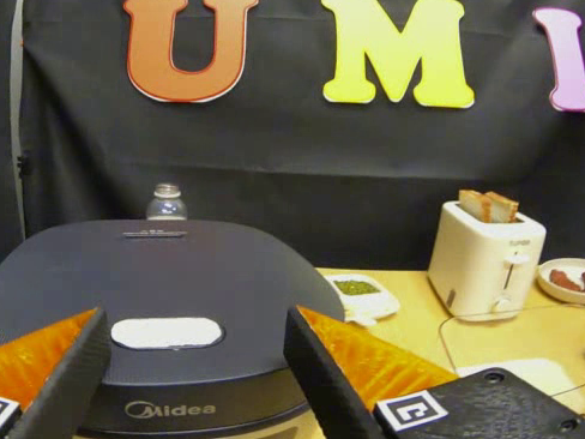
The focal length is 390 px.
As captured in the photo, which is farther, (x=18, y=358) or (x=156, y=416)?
(x=156, y=416)

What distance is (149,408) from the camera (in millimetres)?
133

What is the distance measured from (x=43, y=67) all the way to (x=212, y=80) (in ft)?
1.331

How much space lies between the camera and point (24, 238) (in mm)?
764

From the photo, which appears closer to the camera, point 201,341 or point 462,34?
point 201,341

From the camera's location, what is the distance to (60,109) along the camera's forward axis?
70.4cm

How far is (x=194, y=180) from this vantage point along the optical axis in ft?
2.495

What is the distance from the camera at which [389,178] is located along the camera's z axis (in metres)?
0.750

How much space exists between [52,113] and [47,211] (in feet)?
0.887

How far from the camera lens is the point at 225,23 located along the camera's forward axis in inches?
26.65

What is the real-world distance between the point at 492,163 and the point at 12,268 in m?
0.826

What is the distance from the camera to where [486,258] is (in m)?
0.453

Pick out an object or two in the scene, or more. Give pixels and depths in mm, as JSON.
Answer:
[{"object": "dark rice cooker", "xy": [167, 274], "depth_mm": 222}]

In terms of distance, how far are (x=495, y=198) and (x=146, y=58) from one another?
732 millimetres

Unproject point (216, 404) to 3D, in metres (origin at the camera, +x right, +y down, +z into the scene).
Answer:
(-0.027, 0.090, 0.143)

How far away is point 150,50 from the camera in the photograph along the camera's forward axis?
68.7cm

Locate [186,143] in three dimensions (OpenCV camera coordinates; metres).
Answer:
(-0.214, -0.174, 0.740)
